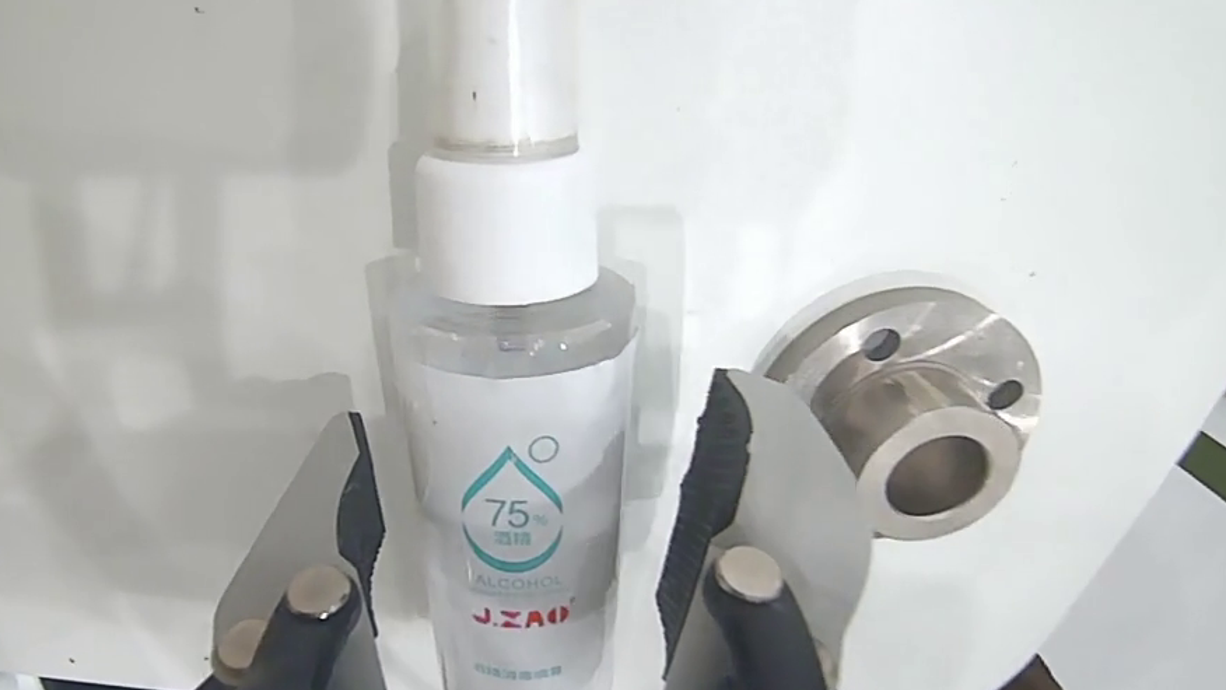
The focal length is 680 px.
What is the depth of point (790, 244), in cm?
12.1
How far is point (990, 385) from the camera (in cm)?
12.7
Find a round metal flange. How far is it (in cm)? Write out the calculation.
Position in the image: (928, 389)
Endpoints: (853, 298), (997, 501)
Apparent span = sqrt((997 - 853)^2 + (501 - 298)^2) = 249 px
Real span ≈ 4.7 cm
Depth = focal length * real span / apparent span = 680 * 4.7 / 249 = 12.8 cm
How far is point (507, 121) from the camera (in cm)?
9.0
